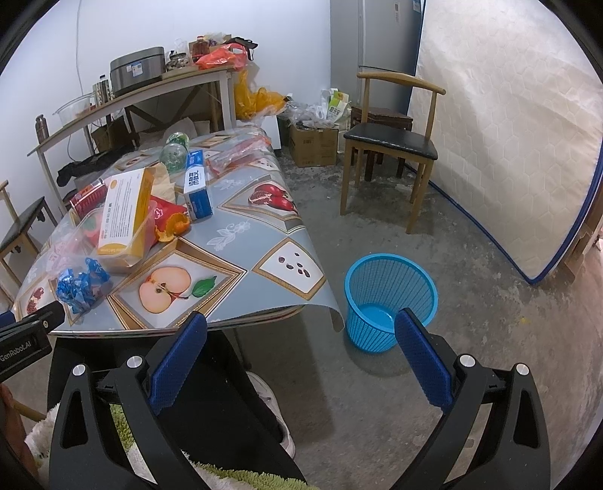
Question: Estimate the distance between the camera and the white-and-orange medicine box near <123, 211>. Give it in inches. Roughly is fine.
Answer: 9 inches

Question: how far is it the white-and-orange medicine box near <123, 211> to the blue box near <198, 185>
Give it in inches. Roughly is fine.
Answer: 5 inches

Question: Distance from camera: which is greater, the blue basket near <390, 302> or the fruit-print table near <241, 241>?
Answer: the blue basket

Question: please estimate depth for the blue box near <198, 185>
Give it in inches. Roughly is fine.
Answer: 12 inches

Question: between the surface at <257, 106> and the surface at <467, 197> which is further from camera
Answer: the surface at <257, 106>

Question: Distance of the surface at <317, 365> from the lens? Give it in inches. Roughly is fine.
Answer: 24 inches

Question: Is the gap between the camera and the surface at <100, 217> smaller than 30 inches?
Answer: yes

